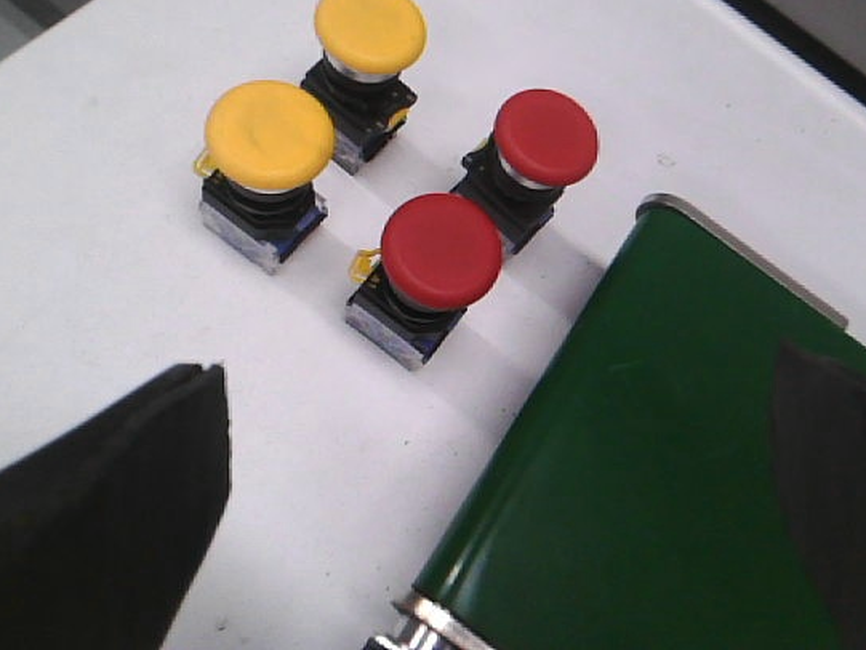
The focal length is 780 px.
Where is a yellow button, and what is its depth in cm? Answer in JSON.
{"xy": [372, 26], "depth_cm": 26.7}
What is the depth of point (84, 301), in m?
0.274
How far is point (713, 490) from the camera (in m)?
0.241
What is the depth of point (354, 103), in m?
0.288
